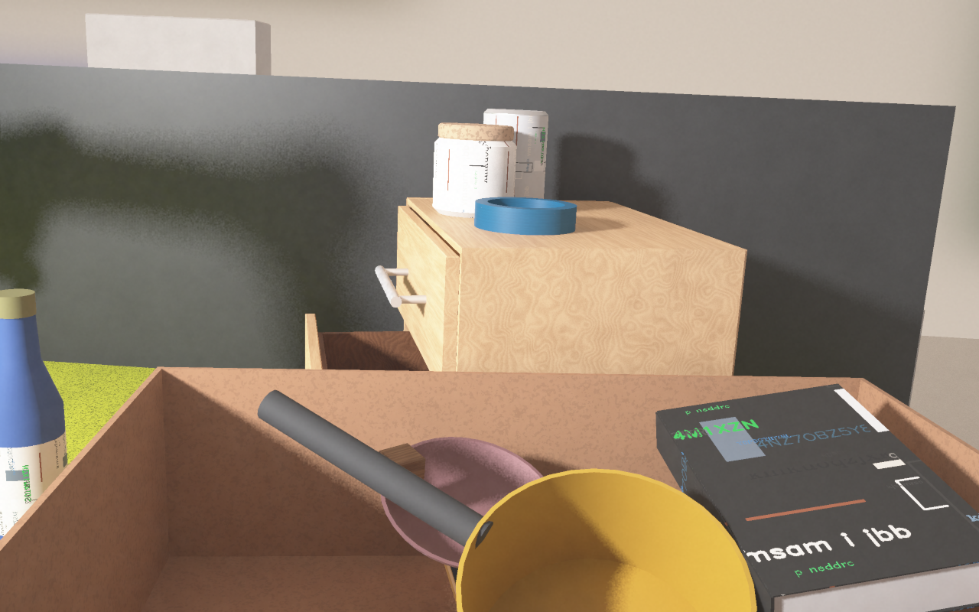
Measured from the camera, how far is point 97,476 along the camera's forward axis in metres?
0.577

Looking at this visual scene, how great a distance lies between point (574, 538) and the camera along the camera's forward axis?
2.029ft

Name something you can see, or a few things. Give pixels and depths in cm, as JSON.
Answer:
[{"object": "bottle", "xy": [26, 411], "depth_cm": 69.4}]

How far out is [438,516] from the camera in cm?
55.4

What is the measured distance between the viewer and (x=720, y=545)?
0.545 meters

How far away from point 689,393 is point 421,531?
0.873ft

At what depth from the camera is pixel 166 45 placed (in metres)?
2.782

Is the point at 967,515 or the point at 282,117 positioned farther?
the point at 282,117

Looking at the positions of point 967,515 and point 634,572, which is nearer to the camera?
point 967,515

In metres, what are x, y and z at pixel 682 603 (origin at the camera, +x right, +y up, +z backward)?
(0.130, -0.200, -0.604)

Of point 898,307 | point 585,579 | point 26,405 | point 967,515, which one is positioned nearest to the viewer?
point 967,515

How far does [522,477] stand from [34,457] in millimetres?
383

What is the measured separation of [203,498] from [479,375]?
0.254 m

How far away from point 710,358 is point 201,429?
1.479ft

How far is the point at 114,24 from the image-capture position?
2.779 meters

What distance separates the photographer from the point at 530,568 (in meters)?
0.623

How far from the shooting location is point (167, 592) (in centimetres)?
71.0

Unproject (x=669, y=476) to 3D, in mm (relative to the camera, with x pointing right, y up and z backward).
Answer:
(158, -149, -788)
